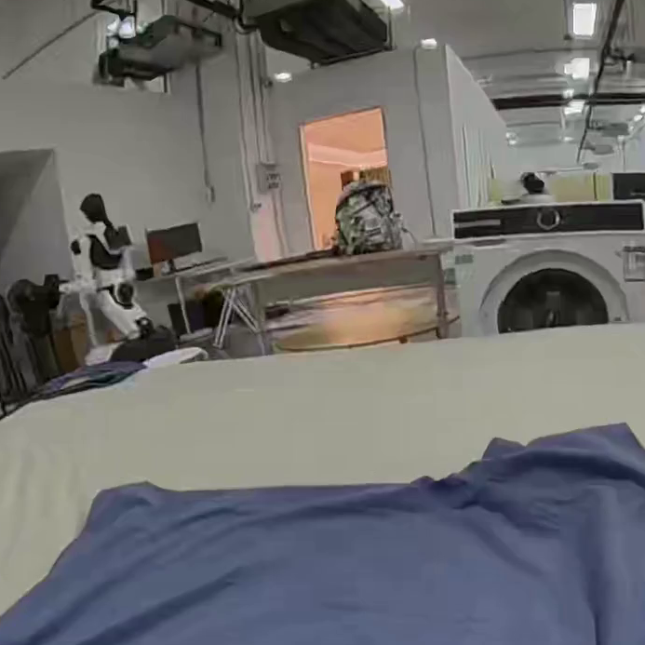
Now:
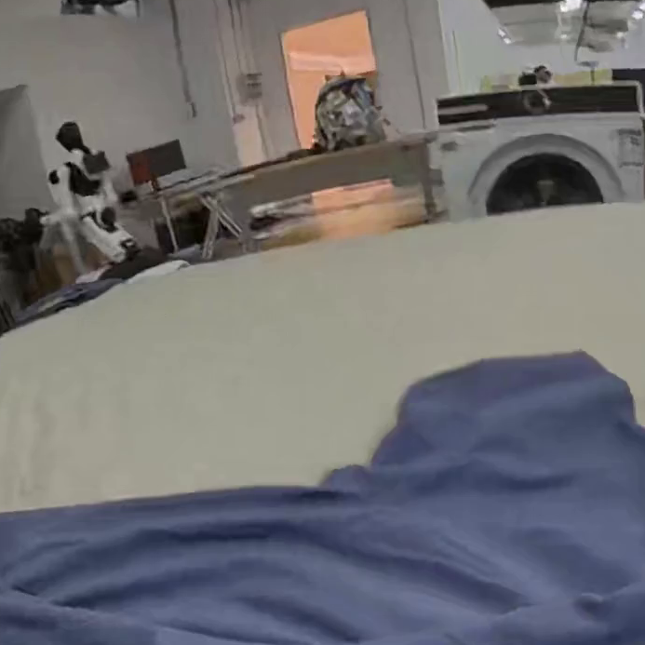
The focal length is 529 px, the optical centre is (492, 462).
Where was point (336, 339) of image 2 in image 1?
[371, 458]
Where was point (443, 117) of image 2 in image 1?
[459, 230]
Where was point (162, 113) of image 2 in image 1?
[182, 193]
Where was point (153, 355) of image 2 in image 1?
[187, 453]
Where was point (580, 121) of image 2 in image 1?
[588, 238]
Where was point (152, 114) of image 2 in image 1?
[173, 194]
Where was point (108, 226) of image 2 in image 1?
[124, 302]
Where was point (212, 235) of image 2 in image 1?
[225, 321]
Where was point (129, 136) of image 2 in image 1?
[150, 214]
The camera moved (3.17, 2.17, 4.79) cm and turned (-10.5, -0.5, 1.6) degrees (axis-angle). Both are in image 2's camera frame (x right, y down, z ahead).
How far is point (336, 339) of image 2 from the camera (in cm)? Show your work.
Match in image 1: (371, 458)
Lens distortion: too large to triangulate
Estimated depth: about 54.3 cm
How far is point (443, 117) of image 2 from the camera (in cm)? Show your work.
Match in image 1: (459, 230)
Lens distortion: too large to triangulate
Estimated depth: about 130.7 cm
